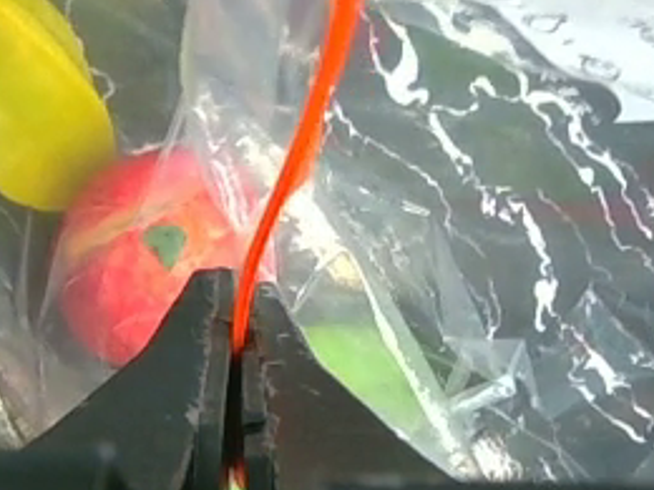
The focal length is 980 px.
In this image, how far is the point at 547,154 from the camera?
41.6cm

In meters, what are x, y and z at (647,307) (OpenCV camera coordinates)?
(0.136, 0.026, 0.432)

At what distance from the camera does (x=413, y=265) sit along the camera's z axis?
38.1cm

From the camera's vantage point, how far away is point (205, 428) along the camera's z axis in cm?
9.1

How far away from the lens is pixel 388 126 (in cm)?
37.6

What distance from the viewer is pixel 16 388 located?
296mm

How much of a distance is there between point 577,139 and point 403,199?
0.093 meters

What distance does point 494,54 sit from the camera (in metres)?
0.401

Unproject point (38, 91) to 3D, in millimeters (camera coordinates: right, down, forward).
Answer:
(-86, -46, 286)

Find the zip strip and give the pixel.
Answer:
(343, 36)

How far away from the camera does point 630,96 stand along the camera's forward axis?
1.438 ft

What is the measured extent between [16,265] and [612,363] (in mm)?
247

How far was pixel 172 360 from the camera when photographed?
0.108m

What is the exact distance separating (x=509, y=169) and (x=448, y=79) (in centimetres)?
4.6

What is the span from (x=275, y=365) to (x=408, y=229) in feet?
0.906
